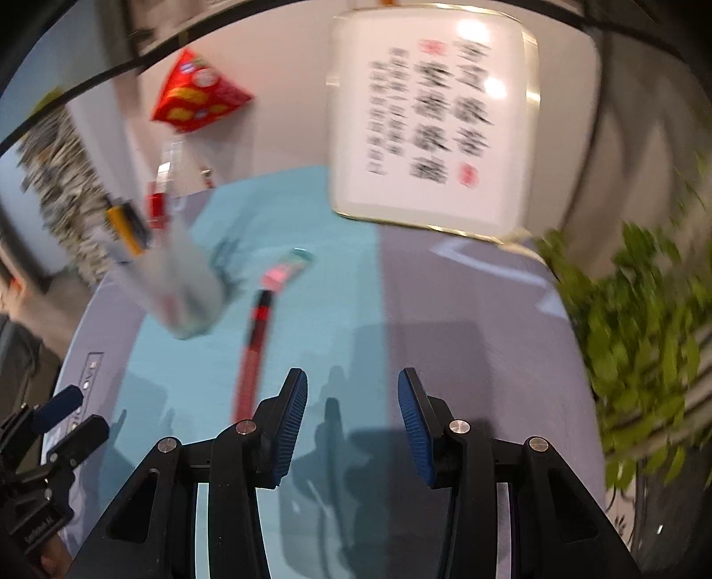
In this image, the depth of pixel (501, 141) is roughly 18.2 cm.
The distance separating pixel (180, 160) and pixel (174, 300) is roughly 59.7 cm.
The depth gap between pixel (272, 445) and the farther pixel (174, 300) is 10.7 cm.
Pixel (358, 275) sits 22.6 cm from the camera.
